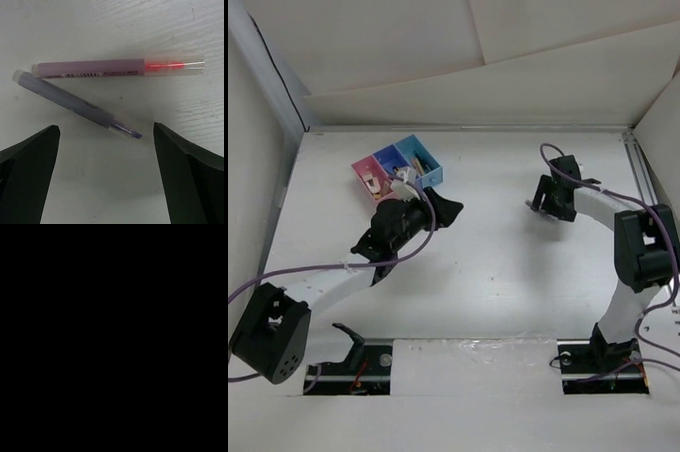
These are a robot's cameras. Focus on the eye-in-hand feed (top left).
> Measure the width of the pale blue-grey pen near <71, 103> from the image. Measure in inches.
Roughly 0.5 inches
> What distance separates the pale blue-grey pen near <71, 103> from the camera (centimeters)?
Roughly 15.2 centimeters
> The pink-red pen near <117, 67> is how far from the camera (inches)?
Roughly 5.5 inches
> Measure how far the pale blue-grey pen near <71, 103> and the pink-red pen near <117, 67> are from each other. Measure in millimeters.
Roughly 44 millimeters
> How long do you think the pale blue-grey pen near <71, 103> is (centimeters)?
Roughly 11.3 centimeters
